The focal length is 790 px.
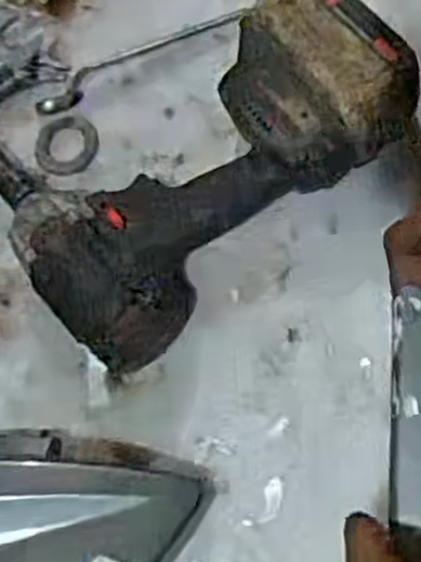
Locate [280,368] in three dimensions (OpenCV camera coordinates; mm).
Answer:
(43, 52, 488)

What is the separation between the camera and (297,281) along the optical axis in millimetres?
503

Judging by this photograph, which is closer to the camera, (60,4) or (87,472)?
(87,472)

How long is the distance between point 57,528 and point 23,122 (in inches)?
10.95

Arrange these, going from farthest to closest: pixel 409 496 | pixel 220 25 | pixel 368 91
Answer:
1. pixel 220 25
2. pixel 368 91
3. pixel 409 496

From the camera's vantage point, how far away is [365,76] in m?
0.450

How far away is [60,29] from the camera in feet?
1.944

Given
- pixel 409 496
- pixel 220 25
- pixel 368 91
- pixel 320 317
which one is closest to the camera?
pixel 409 496

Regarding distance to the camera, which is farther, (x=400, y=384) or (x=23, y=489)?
(x=23, y=489)

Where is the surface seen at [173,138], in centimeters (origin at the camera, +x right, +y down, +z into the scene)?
(-2.6, -10.2, 55.8)

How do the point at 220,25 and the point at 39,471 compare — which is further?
the point at 220,25

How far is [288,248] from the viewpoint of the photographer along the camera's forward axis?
50.9 cm

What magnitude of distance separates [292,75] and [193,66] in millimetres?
127

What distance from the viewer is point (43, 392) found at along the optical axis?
0.517 meters

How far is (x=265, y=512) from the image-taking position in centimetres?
46.4

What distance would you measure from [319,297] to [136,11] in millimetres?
267

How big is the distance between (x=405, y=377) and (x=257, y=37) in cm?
29.0

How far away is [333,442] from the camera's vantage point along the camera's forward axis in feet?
1.544

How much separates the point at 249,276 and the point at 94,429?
0.430ft

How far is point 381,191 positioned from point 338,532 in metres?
0.206

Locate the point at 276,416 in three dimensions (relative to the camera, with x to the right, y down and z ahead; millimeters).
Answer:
(40, 79, 480)

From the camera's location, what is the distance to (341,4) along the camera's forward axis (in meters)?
0.469

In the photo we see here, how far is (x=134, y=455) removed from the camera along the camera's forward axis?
1.610ft
